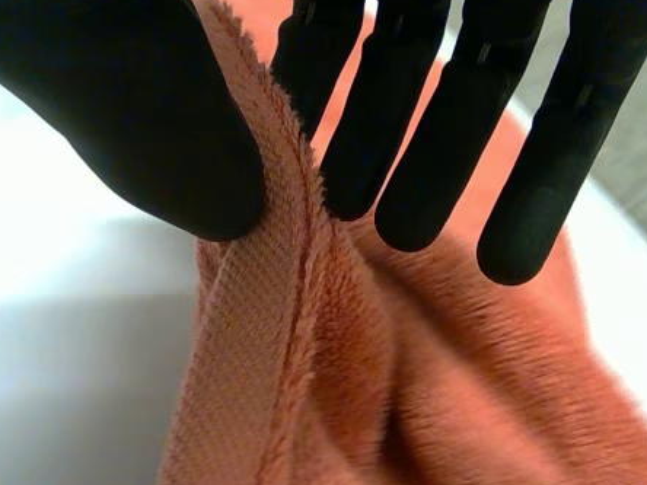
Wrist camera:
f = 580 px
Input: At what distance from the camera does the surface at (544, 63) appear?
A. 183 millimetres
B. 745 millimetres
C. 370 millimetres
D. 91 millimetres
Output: B
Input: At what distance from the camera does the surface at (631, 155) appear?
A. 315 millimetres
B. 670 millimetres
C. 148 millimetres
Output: B
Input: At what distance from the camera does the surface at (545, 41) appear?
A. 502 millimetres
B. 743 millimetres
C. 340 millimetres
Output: B
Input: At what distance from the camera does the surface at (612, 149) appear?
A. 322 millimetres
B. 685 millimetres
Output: B
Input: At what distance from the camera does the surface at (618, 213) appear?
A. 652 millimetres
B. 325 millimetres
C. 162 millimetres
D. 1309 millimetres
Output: A
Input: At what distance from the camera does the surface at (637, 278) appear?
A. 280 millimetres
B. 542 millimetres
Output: B
